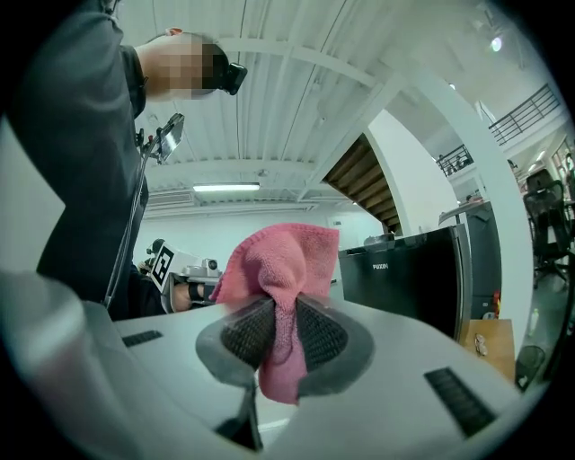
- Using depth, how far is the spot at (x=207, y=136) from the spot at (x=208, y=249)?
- 259 centimetres
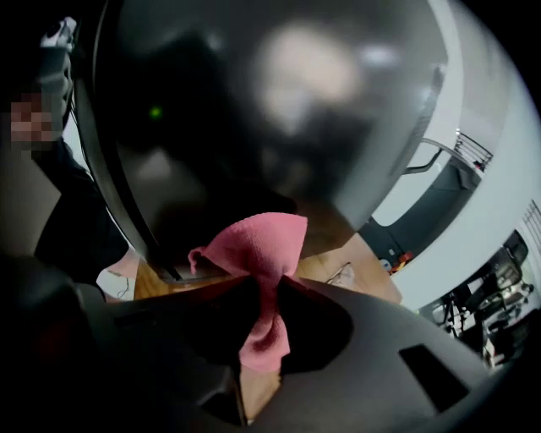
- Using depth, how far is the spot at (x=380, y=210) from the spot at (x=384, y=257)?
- 40 centimetres
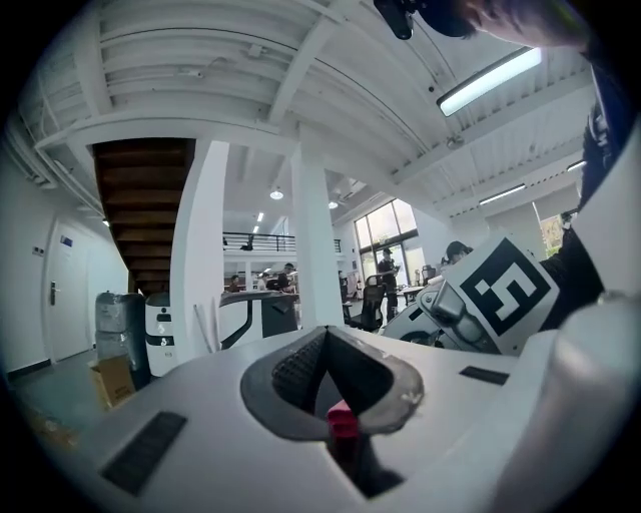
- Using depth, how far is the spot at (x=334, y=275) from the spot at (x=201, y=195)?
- 126 centimetres
